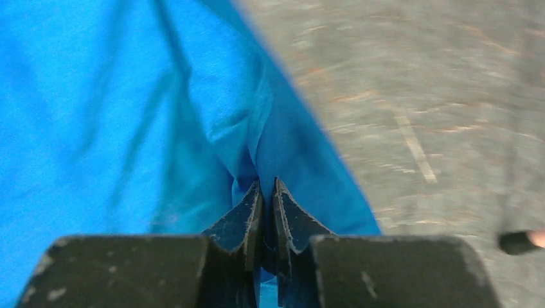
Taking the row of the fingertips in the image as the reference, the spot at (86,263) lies below it.
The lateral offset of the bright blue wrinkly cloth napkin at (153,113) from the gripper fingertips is 6.3 centimeters to the left.
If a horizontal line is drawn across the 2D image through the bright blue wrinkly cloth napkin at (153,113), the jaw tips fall below it.
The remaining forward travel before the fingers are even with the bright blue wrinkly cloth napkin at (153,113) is 3.3 centimeters.
